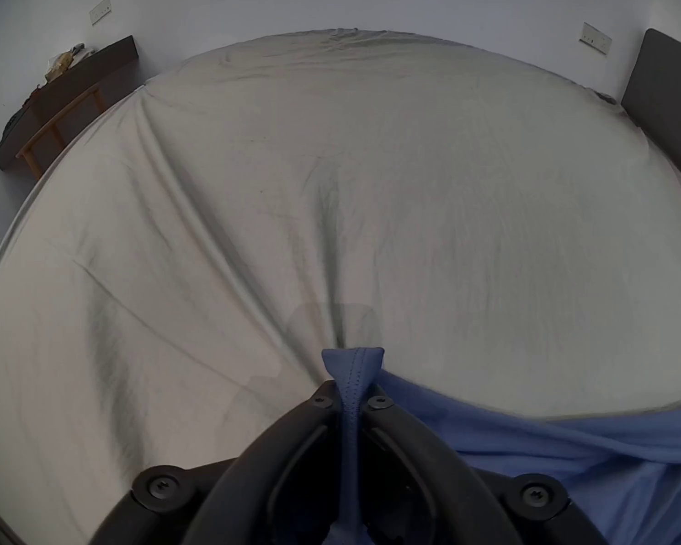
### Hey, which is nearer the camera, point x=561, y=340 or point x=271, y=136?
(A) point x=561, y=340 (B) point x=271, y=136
A

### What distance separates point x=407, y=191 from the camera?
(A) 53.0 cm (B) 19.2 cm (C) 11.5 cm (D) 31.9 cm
B

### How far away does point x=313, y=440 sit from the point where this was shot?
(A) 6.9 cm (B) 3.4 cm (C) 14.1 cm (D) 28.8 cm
A

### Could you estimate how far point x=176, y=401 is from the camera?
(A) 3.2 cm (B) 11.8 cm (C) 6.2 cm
B

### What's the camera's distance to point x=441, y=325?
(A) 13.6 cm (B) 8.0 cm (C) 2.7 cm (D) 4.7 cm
A

